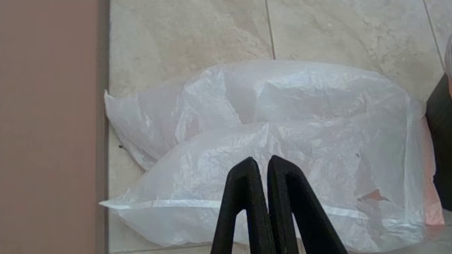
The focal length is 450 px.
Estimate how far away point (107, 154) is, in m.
0.747
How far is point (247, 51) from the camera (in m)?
0.858
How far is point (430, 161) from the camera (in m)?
0.602
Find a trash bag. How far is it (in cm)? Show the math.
Position in the image: (325, 115)
Opposite edges: (128, 150), (433, 159)
Size in the image = √((433 − 128)² + (159 − 150)²) = 305 px
Real size ≈ 45.5 cm
Depth = focal length × real size ÷ size in the image = 450 × 45.5 ÷ 305 = 67.1 cm
